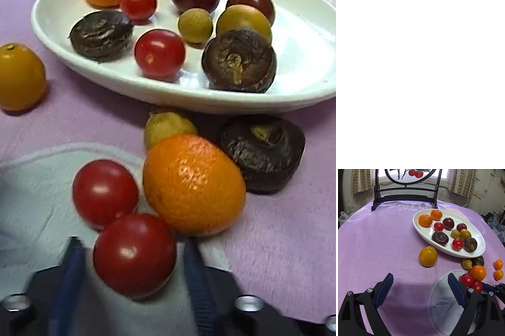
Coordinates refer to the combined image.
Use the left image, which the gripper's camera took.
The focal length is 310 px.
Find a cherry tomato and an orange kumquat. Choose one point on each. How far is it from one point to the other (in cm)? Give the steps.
Cherry tomato: at (135, 256), depth ≈ 10.2 cm
Orange kumquat: at (16, 78), depth ≈ 16.1 cm
Offset in the image plane ≈ 10.5 cm
Depth offset = 16.1 − 10.2 = 5.9 cm
Total distance = √(offset in the image plane² + depth offset²) = √(10.5² + 5.9²) = 12.0 cm
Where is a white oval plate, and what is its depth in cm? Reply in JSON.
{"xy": [313, 47], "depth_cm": 20.6}
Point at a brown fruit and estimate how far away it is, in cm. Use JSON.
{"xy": [263, 152], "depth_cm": 13.3}
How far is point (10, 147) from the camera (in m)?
0.166
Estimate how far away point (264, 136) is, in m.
0.140
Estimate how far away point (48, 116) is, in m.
0.178
